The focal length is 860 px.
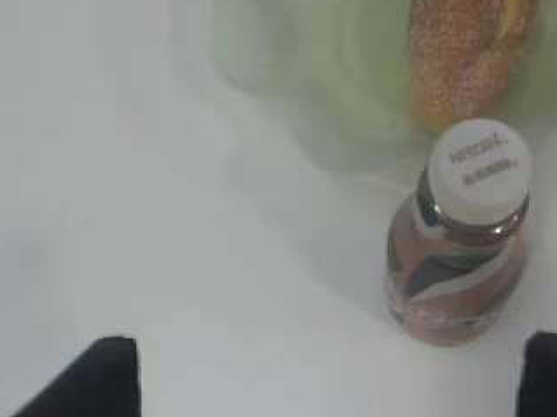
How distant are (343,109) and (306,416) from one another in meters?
0.157

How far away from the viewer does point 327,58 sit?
46.1 cm

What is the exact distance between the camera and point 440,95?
40.6 centimetres

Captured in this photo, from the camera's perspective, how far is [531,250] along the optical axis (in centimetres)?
41.9

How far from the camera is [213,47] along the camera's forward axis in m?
0.414

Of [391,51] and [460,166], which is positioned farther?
[391,51]

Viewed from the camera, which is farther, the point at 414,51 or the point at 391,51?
the point at 391,51

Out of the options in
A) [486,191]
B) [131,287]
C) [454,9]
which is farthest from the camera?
[131,287]

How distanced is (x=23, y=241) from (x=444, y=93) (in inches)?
8.81

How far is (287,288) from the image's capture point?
423 millimetres

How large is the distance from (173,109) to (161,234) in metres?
0.071

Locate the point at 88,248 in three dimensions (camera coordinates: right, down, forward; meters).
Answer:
(-0.096, 0.020, 0.440)

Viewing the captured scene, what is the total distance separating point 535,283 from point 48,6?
306 millimetres

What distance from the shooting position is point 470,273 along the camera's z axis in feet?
1.023

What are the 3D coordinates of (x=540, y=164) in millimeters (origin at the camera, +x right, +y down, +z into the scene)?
(134, -22, 433)

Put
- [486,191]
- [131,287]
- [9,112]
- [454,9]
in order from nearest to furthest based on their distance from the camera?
1. [486,191]
2. [454,9]
3. [131,287]
4. [9,112]

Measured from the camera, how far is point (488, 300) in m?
0.335

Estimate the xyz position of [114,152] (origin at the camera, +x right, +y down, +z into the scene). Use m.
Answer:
(-0.087, -0.030, 0.456)

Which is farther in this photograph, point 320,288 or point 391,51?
point 391,51

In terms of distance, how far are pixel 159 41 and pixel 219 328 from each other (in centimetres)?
16.6

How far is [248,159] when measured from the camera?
44.8 cm

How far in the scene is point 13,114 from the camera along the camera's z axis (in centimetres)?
46.9

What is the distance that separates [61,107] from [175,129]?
6.4 cm
